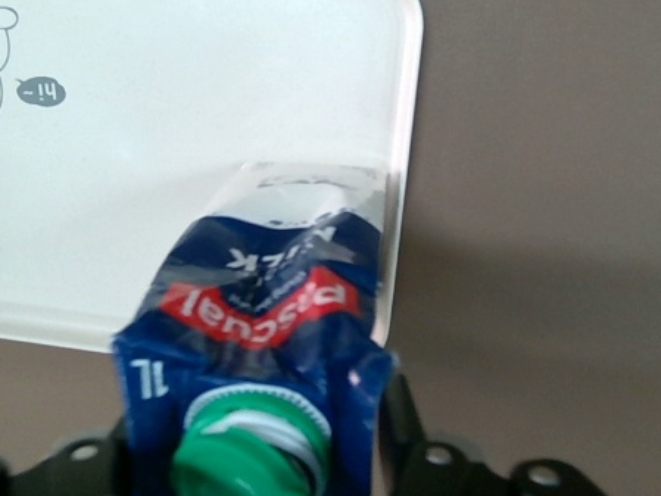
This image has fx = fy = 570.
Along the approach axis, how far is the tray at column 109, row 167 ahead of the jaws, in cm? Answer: That'd be 15.6 centimeters.
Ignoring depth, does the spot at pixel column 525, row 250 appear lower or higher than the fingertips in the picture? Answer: The spot at pixel column 525, row 250 is higher in the picture.
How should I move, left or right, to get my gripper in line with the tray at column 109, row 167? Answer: The answer is left.
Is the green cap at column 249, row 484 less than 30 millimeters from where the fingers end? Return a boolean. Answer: False
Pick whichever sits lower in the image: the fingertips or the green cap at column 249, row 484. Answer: The green cap at column 249, row 484 is lower in the image.
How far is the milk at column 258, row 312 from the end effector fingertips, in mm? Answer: 43 millimeters.
